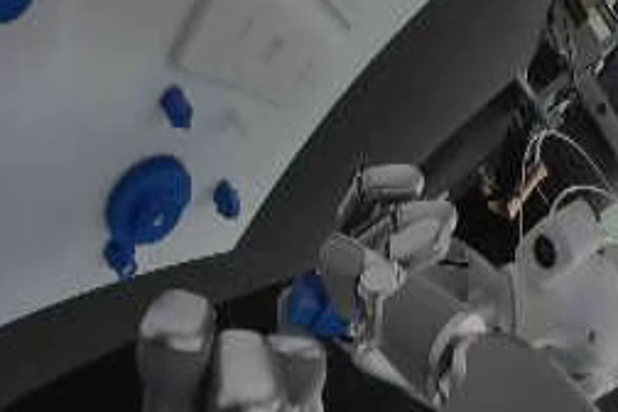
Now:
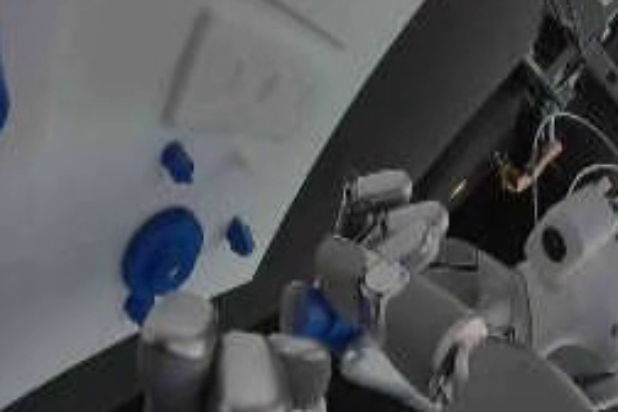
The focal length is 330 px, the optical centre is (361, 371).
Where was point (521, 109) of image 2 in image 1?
[509, 127]
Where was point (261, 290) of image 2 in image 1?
[244, 260]
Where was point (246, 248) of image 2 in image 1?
[232, 212]
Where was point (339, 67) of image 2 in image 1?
[344, 47]
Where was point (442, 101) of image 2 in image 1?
[436, 103]
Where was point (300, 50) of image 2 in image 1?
[309, 21]
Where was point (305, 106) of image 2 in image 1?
[306, 79]
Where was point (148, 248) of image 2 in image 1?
[134, 193]
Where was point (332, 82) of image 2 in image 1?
[334, 60]
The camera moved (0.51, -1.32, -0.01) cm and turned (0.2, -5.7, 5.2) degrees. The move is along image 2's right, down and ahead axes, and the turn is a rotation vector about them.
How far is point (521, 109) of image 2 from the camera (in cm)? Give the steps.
Same point in image 1: (509, 127)
Lens distortion: too large to triangulate
Depth by eye ≈ 130.6 cm
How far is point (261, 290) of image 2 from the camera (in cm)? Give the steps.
Same point in image 1: (244, 260)
Lens distortion: too large to triangulate
Depth by eye ≈ 43.9 cm
